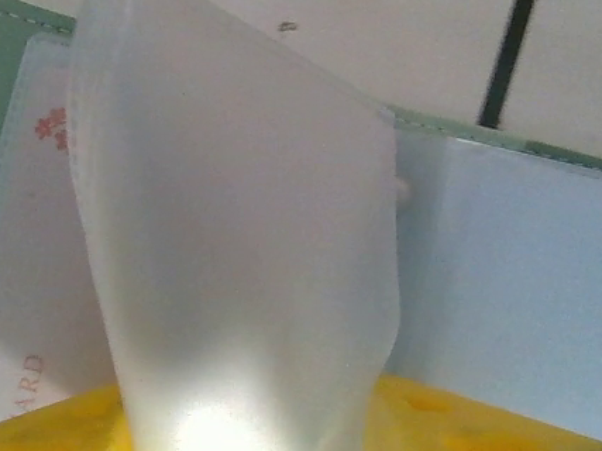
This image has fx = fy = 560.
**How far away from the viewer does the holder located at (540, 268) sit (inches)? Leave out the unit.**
4

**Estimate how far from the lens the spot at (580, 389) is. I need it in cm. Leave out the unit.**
11

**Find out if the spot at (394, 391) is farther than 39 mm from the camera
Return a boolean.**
true

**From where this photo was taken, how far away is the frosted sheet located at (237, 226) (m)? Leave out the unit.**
0.09

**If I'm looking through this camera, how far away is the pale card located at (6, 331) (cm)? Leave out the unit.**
10

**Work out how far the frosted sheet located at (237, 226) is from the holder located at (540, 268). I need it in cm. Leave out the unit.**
6

